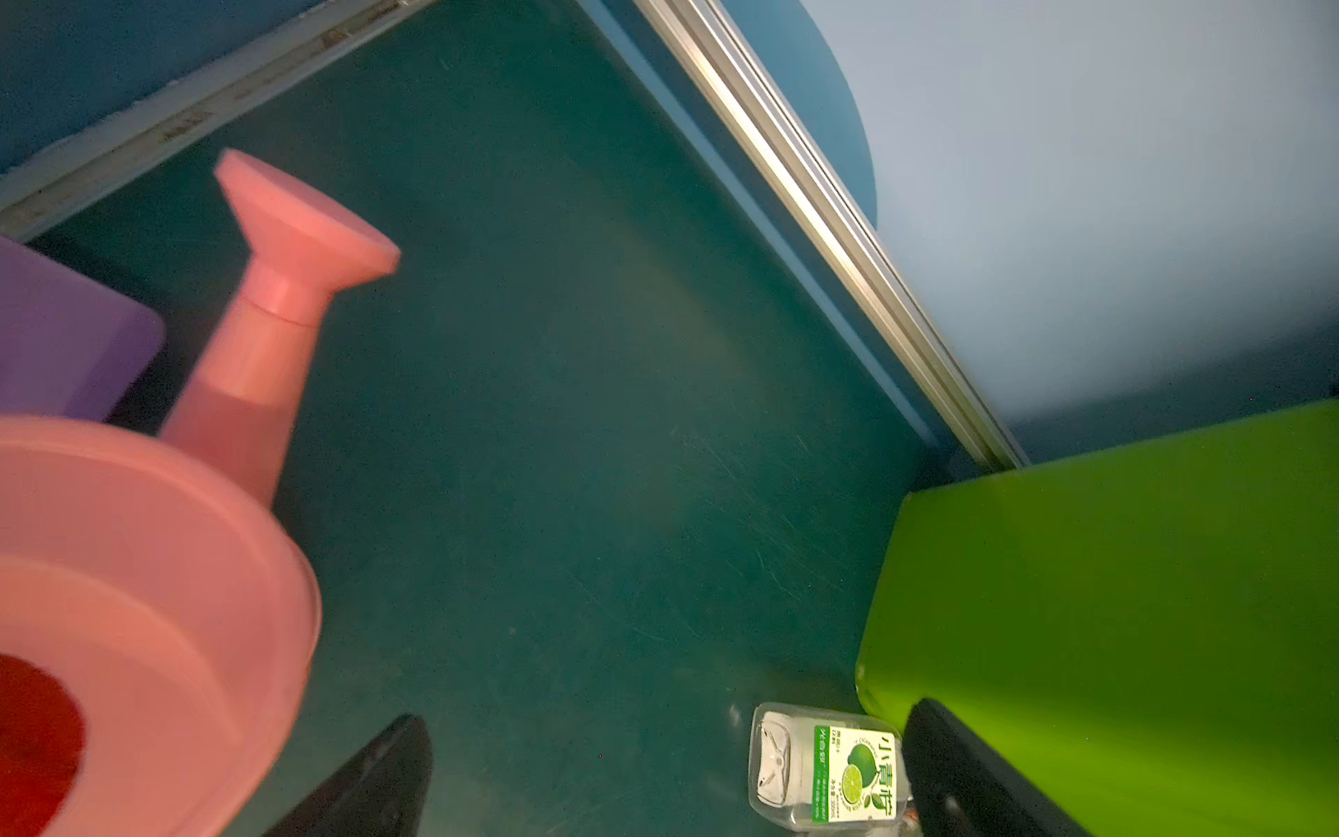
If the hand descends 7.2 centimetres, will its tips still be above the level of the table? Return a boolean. True.
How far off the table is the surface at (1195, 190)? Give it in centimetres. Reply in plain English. Its height is 23.6 centimetres.
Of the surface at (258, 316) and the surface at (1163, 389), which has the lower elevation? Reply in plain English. The surface at (258, 316) is lower.
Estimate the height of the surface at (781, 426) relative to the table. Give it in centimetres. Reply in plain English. It's 0.0 centimetres up.
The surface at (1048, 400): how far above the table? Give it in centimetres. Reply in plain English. It's 11.5 centimetres up.
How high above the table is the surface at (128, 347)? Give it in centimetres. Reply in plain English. It's 1.9 centimetres up.
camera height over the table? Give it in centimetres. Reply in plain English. The camera is at 25.8 centimetres.
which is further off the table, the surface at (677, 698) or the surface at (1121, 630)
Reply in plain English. The surface at (1121, 630) is higher.
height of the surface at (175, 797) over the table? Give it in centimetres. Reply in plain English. It's 11.4 centimetres up.
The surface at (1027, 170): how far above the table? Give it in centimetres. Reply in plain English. It's 17.2 centimetres up.
